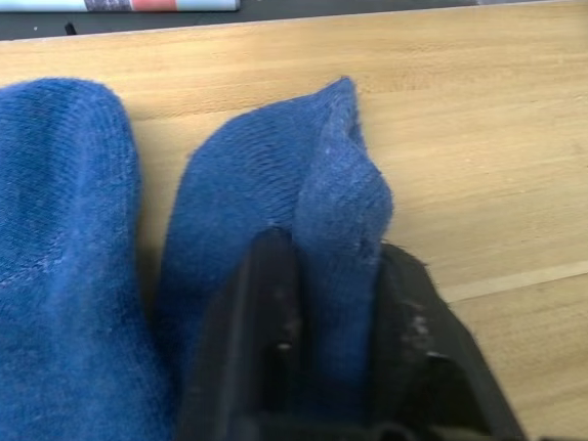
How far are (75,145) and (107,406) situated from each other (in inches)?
2.46

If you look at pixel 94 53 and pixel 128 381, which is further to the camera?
pixel 94 53

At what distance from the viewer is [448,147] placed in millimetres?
137

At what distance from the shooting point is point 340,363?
0.260ft

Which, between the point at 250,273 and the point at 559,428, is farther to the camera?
the point at 559,428

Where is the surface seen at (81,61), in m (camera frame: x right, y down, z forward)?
(-0.073, -0.055, 0.137)

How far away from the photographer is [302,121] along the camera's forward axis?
112mm

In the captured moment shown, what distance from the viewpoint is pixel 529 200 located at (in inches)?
5.26

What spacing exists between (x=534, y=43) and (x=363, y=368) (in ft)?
0.498

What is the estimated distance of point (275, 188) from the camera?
10.3 cm

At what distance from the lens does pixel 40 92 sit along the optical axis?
0.103 m

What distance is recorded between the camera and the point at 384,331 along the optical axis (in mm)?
74

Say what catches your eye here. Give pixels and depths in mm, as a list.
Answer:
- blue sock (282, 191): 103 mm

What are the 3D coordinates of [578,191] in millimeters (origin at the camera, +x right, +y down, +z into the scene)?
(96, -10, 135)

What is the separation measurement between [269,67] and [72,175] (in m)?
0.079

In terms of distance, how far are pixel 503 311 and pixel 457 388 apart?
67 mm

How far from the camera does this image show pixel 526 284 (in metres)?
0.123

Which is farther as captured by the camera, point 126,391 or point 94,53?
point 94,53
